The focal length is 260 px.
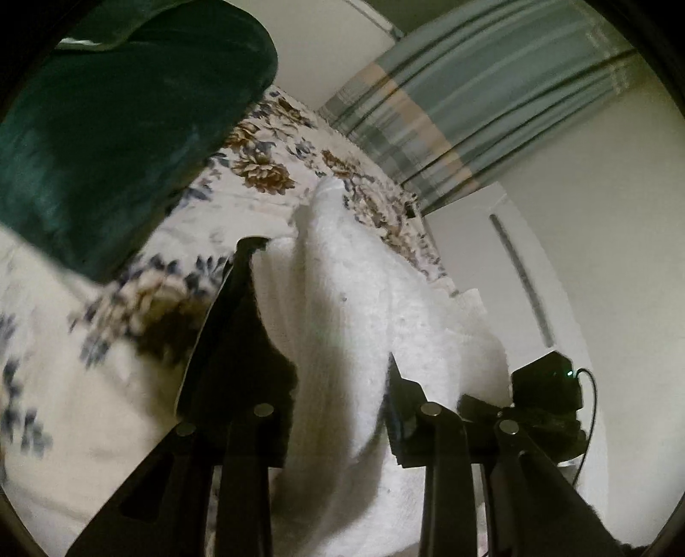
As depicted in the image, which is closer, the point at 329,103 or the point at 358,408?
the point at 358,408

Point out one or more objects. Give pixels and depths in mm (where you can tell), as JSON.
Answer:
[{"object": "floral bedspread", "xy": [265, 172], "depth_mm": 458}, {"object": "white sock", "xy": [343, 300]}]

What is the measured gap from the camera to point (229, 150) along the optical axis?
0.408m

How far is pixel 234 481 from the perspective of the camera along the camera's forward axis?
1.81 inches

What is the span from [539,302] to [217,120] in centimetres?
110.4

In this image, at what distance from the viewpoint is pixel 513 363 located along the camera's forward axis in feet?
2.595

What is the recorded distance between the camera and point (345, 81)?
82.9 centimetres

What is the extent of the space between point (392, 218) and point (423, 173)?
1.795 ft

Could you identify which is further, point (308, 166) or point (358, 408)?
point (308, 166)

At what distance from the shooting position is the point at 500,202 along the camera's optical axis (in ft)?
3.499

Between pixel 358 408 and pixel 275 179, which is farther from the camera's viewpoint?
pixel 275 179

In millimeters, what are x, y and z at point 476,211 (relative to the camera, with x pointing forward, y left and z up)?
(1141, -652, 395)

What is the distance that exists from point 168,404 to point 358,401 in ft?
0.747

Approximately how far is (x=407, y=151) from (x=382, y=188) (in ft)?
1.153

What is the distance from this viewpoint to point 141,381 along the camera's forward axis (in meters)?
0.192

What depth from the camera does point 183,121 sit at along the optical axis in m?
0.206

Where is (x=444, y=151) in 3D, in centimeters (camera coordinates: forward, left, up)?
(106.6, -47.7, 66.9)

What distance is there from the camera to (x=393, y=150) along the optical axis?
3.548 feet
